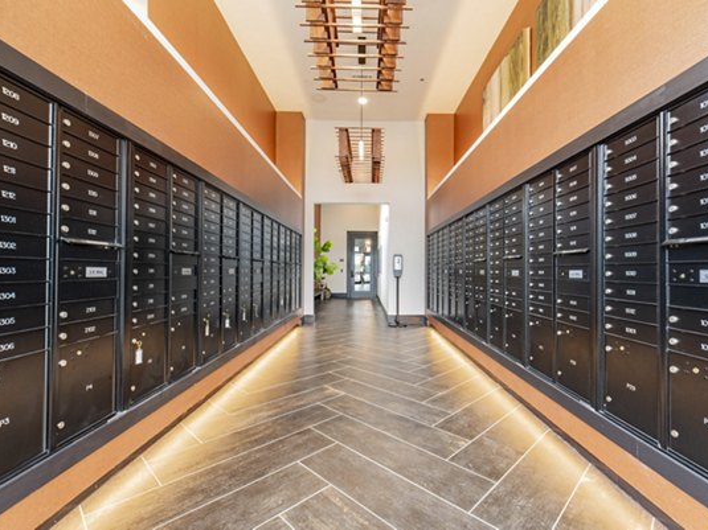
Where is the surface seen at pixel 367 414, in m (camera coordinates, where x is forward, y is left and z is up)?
(2.22, -0.09, -0.99)

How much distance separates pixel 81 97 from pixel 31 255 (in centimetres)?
64

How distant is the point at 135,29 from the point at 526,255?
8.28ft

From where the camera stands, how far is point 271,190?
4297mm

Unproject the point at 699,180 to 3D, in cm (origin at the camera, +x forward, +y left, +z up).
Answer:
(104, -113, 28)

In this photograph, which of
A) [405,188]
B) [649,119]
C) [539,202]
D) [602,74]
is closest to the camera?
[649,119]

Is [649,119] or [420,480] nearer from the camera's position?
[649,119]

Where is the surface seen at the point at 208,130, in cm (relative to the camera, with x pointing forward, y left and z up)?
(246, 104, 97)

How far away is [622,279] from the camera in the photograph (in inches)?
54.5

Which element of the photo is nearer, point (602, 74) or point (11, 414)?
point (11, 414)

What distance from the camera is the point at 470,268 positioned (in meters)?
3.54

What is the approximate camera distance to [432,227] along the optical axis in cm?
573

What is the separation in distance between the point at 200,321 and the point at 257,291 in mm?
1290

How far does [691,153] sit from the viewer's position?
107cm

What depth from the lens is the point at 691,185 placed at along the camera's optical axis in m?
1.07

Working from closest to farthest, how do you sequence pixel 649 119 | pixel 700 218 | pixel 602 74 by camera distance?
pixel 700 218 → pixel 649 119 → pixel 602 74

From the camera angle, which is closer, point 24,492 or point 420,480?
point 24,492

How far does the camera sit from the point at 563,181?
182 cm

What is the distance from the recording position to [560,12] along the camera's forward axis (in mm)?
2316

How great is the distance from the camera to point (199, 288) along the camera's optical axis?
237 cm

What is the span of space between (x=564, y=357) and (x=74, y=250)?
7.77 ft

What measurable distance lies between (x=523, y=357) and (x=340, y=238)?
32.2 ft

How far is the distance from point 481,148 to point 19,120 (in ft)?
10.4
